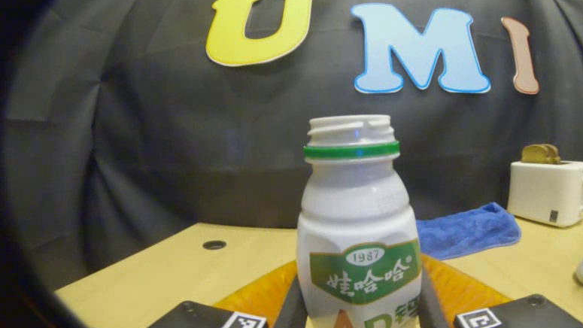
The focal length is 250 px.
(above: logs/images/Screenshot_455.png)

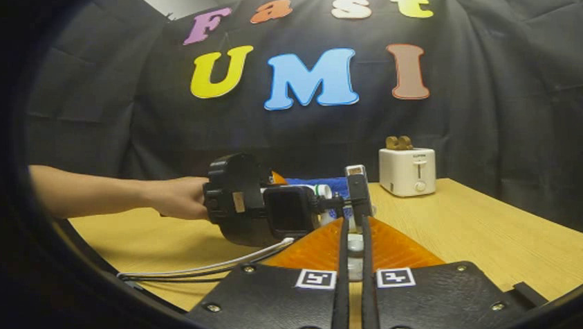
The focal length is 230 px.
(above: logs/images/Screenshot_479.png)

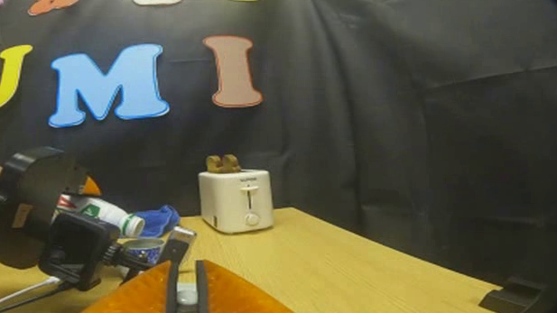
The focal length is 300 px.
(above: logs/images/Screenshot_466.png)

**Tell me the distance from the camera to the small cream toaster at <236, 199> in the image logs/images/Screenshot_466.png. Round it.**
Somewhere near 58 cm.

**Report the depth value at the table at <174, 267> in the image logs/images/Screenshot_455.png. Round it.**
That's 40 cm.

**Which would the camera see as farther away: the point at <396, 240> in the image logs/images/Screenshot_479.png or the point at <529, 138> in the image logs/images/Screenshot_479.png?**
The point at <529, 138> in the image logs/images/Screenshot_479.png is farther.

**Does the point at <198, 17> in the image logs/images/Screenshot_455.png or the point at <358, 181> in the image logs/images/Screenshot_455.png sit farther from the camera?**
The point at <198, 17> in the image logs/images/Screenshot_455.png is further away.

